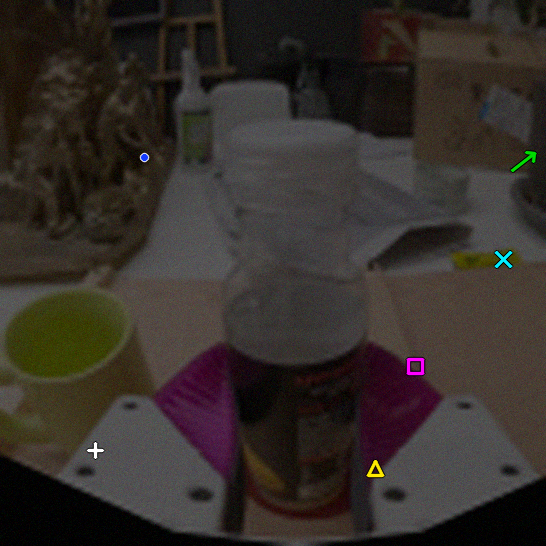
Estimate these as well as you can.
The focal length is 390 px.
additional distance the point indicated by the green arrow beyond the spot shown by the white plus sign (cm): 34.9
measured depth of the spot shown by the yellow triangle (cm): 7.9
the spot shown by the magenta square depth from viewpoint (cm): 27.6
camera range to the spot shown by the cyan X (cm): 38.1
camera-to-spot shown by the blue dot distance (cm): 61.5
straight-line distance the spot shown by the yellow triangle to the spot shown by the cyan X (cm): 38.5
